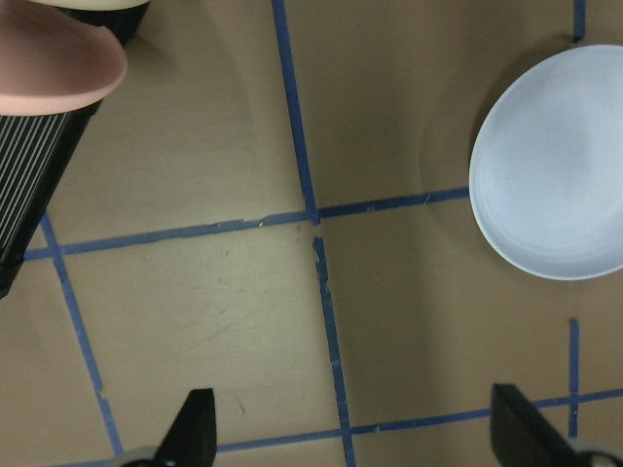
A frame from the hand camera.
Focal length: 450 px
**what depth is the point at [213, 228] at**
Approximately 42.2 cm.

**what depth is the point at [223, 246] at**
Approximately 42.7 cm.

**what depth is the point at [77, 369] at**
Approximately 46.0 cm.

**what depth is the point at [532, 313] at**
Approximately 45.3 cm.

**what depth is the point at [84, 387] at**
Approximately 46.6 cm.

**what depth is the point at [568, 389] at**
Approximately 47.8 cm.

**Give the depth of the point at [544, 355] relative to the camera.**
Approximately 46.6 cm.

